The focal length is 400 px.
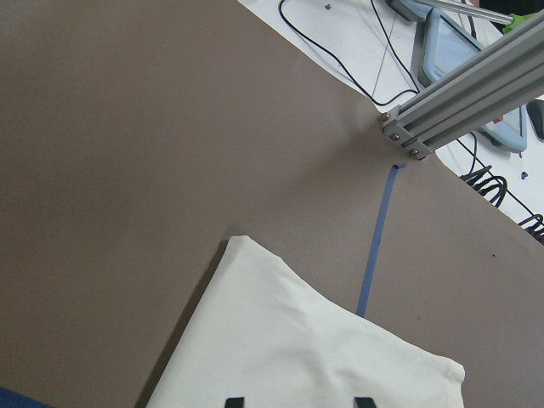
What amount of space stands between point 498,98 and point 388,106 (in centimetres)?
29.9

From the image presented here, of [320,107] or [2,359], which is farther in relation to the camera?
[320,107]

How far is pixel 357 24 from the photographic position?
708 mm

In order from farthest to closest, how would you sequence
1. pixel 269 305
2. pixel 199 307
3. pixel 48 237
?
pixel 269 305 > pixel 199 307 > pixel 48 237

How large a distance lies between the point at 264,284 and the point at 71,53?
240mm

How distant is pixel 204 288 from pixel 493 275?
1.255 ft

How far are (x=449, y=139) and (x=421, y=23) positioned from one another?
19.82 inches

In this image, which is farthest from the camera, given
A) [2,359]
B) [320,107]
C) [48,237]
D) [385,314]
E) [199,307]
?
[320,107]

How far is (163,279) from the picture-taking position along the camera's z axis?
289 mm

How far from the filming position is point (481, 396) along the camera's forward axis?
418 mm

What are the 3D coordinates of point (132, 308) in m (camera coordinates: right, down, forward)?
(-0.097, 0.070, 0.272)

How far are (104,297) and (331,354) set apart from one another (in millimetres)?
191

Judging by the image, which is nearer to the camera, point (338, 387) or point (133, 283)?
point (133, 283)

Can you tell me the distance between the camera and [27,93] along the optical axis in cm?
28.3

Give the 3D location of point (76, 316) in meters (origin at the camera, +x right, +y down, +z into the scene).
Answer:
(-0.126, 0.071, 0.254)

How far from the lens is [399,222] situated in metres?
0.439

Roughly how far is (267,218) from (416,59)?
0.589 meters

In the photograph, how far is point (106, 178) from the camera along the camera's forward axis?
0.292 meters

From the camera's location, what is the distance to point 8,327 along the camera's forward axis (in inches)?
9.22

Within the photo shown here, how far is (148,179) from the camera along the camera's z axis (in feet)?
1.011

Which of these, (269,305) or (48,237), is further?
(269,305)

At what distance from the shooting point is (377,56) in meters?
0.709

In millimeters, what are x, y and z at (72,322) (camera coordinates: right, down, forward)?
(-127, 74, 252)
